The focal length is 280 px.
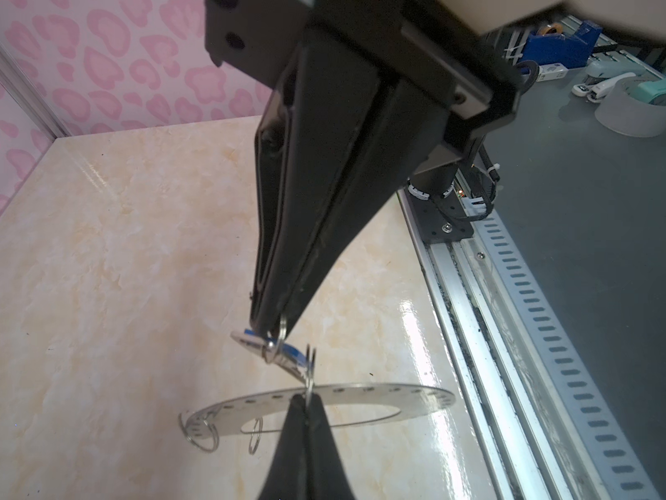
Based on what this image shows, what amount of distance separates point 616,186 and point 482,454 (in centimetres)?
43.5

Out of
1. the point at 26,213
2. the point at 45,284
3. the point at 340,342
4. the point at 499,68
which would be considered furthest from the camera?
the point at 26,213

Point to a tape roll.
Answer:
[642, 108]

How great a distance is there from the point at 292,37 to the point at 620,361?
436mm

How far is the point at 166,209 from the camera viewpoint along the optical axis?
45.1 cm

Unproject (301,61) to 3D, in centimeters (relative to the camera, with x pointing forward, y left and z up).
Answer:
(6.8, 0.8, 4.3)

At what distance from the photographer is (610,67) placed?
621 mm

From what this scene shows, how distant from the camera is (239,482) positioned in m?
0.26

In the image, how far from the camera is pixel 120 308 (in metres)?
0.35

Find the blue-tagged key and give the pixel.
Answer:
(291, 357)

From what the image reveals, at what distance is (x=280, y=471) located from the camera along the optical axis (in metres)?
0.06

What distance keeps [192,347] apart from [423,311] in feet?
0.95

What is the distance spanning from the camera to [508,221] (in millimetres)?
435

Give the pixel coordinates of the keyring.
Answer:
[391, 396]

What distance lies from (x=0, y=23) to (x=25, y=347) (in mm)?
570

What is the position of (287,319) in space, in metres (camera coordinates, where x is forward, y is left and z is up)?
(0.088, 0.015, -0.021)

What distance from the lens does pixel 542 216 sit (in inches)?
17.28

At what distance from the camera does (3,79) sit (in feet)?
1.60

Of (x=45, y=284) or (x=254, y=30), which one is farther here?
(x=45, y=284)

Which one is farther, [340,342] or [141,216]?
[141,216]
